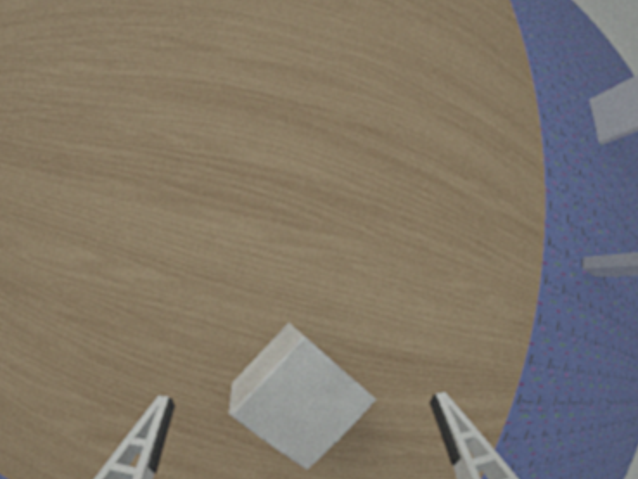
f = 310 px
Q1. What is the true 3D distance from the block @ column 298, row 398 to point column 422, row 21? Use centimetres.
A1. approx. 36.4 cm

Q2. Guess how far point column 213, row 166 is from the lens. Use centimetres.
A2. approx. 19.3 cm

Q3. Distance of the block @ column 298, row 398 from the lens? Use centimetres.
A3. approx. 13.6 cm

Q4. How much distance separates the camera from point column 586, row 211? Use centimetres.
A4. approx. 132.9 cm

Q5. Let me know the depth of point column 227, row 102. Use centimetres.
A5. approx. 20.2 cm

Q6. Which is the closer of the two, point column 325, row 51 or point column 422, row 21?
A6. point column 325, row 51

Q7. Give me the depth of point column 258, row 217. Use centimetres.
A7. approx. 19.6 cm

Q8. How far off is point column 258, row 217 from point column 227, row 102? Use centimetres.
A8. approx. 9.0 cm

